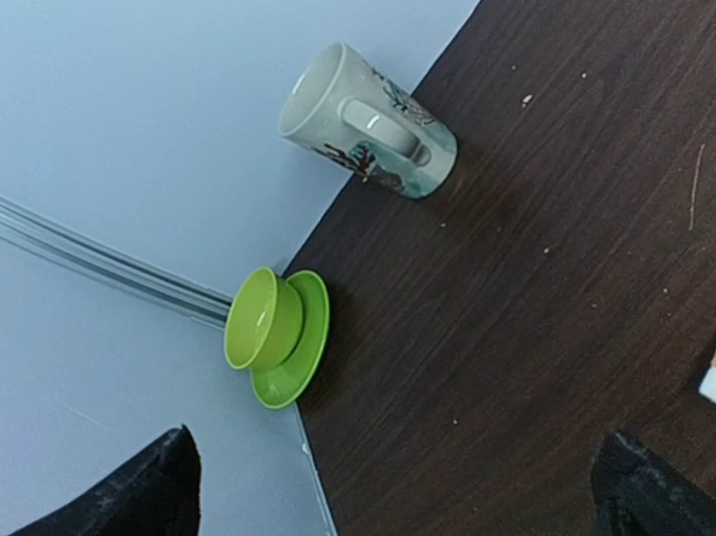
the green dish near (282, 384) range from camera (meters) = 0.463
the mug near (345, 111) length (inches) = 6.2
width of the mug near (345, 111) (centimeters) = 7.8
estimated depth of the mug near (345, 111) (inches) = 12.9
